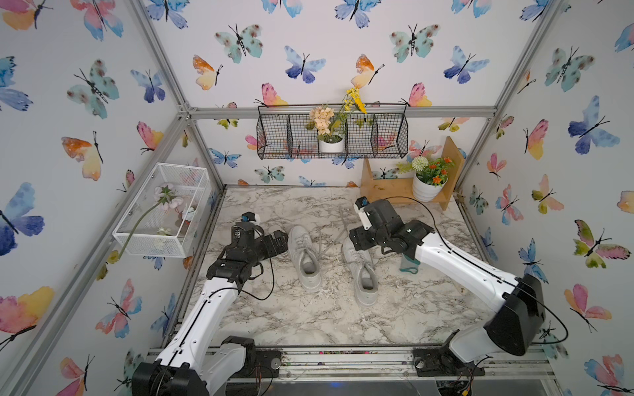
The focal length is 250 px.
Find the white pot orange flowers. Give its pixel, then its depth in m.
(430, 176), 0.999 m
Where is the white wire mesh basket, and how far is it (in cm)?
(178, 197), 76.6 cm
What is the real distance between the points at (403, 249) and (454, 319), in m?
0.476
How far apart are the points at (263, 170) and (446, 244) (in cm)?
91.3
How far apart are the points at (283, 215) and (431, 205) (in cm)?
68.5
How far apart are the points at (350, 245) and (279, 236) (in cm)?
32.4
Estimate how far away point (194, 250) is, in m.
1.054
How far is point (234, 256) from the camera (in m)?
0.609
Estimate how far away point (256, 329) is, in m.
0.822
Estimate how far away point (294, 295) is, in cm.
89.2
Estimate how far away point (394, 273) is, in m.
0.950
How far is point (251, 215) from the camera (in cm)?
73.5
